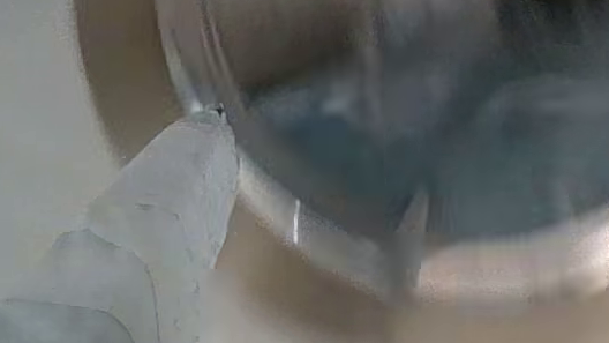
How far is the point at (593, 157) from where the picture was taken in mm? 303 millimeters
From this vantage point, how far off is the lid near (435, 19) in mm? 313 millimeters
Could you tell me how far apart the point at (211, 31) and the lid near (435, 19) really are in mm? 91 millimeters
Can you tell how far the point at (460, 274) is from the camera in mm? 291 millimeters
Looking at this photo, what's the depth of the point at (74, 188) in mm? 294 millimeters
